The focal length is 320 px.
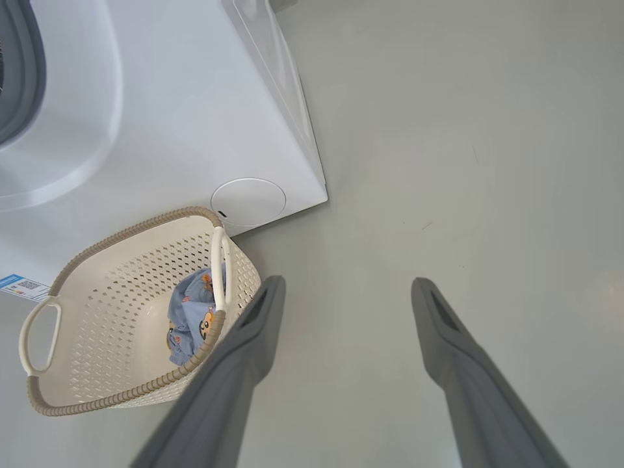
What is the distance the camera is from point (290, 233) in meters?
0.523

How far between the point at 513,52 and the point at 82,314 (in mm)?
798

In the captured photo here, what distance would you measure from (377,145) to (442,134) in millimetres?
107

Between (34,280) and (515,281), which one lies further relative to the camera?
(34,280)

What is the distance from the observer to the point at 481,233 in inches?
16.09

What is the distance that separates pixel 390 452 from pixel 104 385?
38.3 centimetres

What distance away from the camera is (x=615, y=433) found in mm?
274

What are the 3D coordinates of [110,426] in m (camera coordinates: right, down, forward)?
(-0.296, 0.282, 0.487)

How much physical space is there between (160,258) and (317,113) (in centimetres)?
38.3

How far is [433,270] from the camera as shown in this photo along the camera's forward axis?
411 millimetres

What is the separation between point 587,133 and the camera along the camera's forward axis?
1.356 feet

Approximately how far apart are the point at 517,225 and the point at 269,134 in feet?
1.082

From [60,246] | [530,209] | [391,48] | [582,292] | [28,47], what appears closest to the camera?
[28,47]

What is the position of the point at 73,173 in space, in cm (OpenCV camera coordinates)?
(-28.4, -7.2, 39.9)

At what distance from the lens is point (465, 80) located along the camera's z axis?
1.765ft

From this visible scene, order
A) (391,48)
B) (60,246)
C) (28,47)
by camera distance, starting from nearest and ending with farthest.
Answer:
(28,47)
(60,246)
(391,48)

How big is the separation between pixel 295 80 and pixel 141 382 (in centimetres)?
56.4

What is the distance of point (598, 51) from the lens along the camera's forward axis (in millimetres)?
464

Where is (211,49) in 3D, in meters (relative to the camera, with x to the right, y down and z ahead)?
(-0.089, -0.164, 0.291)

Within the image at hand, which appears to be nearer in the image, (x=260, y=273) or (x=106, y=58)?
(x=106, y=58)

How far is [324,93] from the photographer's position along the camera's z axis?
0.655m

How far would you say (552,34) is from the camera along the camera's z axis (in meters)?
0.514

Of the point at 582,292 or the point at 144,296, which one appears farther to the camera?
the point at 144,296
